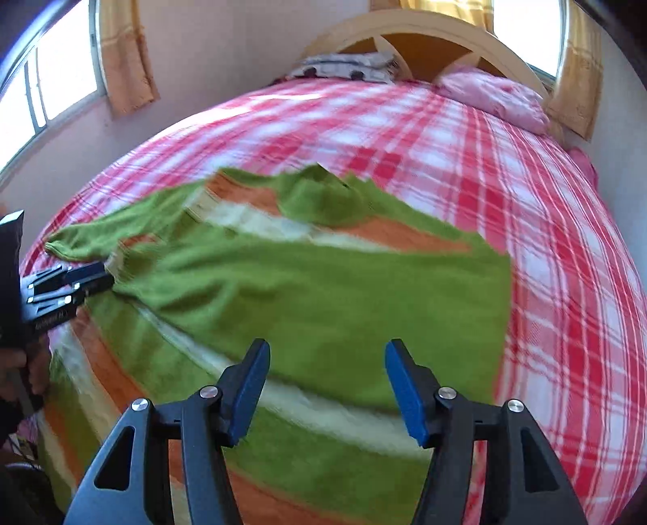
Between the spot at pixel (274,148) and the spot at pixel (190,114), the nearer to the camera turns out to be the spot at pixel (274,148).
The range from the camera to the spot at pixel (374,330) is seventeen centimetres.
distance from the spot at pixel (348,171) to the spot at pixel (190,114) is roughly one hundred sixty-six centimetres
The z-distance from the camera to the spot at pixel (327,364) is fifteen centimetres.
